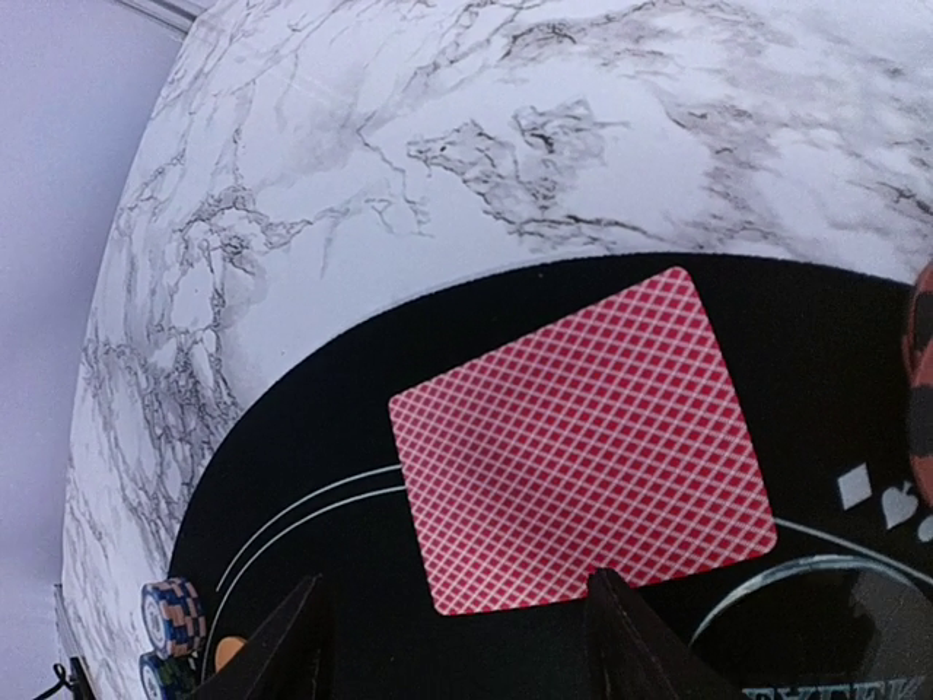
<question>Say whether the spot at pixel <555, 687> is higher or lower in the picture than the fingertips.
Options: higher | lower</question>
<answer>lower</answer>
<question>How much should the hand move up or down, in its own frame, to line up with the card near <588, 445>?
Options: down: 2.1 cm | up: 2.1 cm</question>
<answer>up: 2.1 cm</answer>
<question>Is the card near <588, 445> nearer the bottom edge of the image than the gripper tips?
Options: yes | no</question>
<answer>no</answer>
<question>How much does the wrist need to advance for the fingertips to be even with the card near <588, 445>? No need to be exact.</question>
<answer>1 inch</answer>
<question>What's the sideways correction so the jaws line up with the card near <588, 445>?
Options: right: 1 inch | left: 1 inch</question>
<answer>right: 1 inch</answer>
